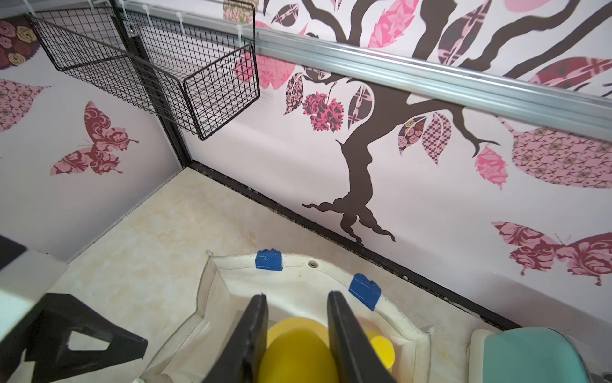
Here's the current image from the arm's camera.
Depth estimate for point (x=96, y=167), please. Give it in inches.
21.5

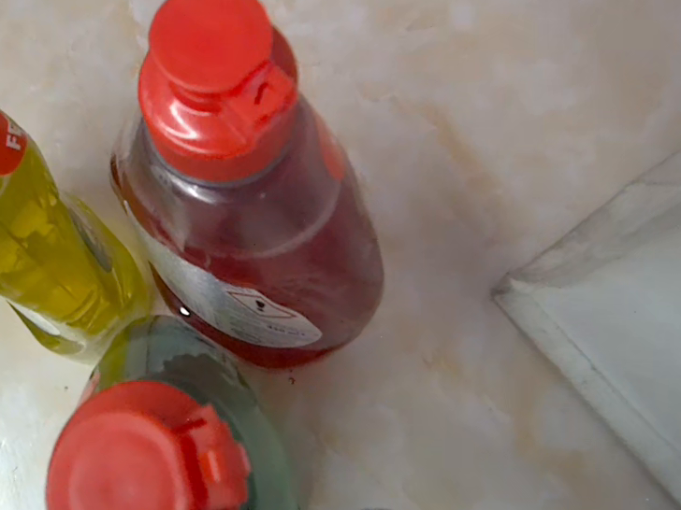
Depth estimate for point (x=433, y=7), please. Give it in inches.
13.9

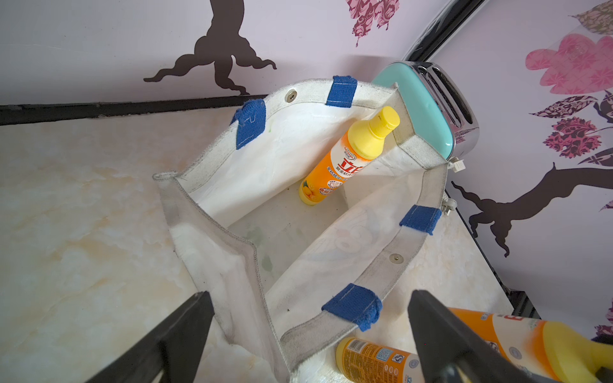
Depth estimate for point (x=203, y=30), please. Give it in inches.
14.2

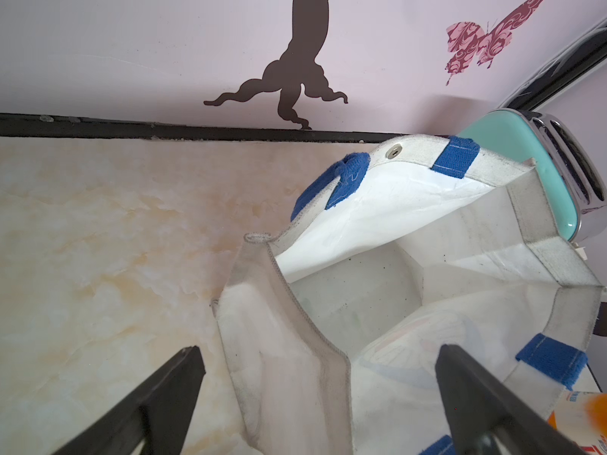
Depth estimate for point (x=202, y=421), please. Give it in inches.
11.2

